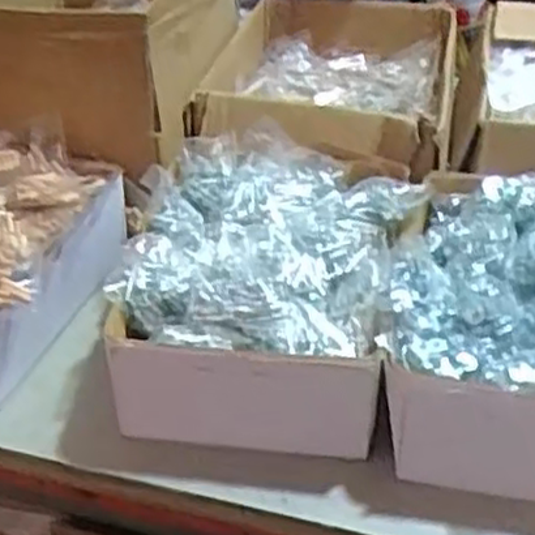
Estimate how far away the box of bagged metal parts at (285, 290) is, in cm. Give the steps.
Endpoints: (264, 121), (264, 450)
Real span ≈ 29.0 cm
Span in the image = 450 - 121 = 329 px
Focal length ≈ 940 px
Depth = focal length * real span / span in the image = 940 * 29.0 / 329 = 82.9 cm
